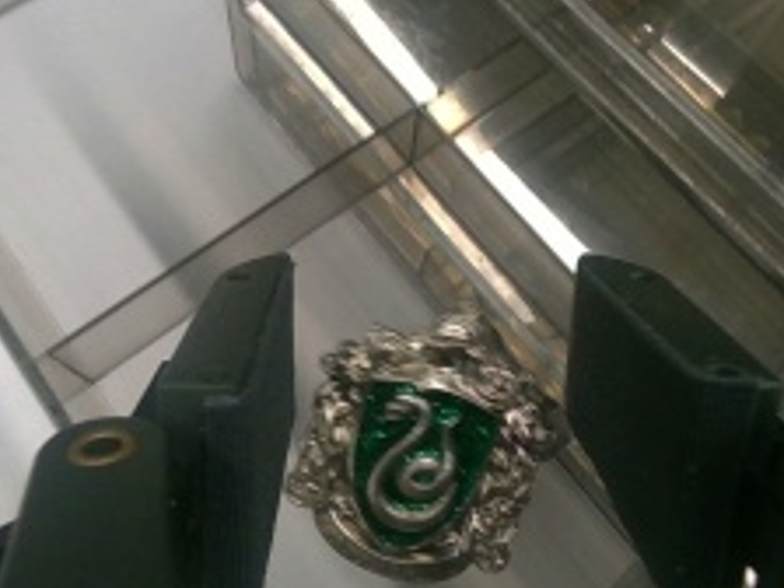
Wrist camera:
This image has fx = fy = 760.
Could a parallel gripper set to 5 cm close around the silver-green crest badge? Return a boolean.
True

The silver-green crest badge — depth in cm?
9 cm.

